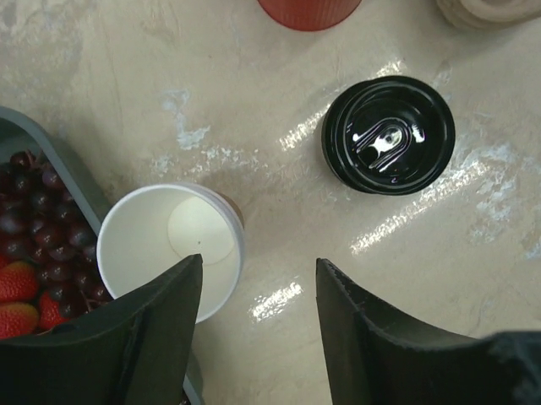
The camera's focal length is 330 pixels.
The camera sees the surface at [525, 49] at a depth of 28.8 centimeters.
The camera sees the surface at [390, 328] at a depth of 6.9 centimeters.
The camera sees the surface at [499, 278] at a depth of 31.5 centimeters.
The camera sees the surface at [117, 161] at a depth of 31.3 centimeters.
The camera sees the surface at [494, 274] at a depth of 31.4 centimeters.
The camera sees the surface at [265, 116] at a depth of 30.4 centimeters.
